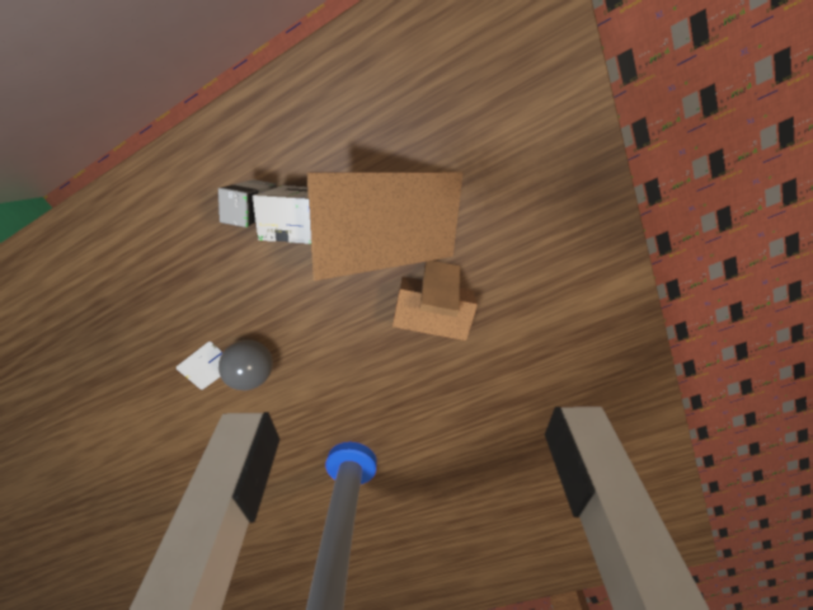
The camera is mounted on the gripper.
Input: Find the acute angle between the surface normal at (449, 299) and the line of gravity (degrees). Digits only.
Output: 66
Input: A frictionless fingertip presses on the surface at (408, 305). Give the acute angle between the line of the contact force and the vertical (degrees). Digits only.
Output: 0
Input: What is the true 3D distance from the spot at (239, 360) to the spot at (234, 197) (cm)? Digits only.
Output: 22.6
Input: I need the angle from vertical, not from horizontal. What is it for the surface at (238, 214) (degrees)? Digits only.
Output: 90
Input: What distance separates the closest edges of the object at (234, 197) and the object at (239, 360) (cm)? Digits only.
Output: 18.5
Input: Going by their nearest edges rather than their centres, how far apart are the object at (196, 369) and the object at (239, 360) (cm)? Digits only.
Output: 2.3
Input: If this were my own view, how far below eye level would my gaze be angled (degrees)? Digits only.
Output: 65
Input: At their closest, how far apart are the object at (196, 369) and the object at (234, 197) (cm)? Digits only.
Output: 22.9
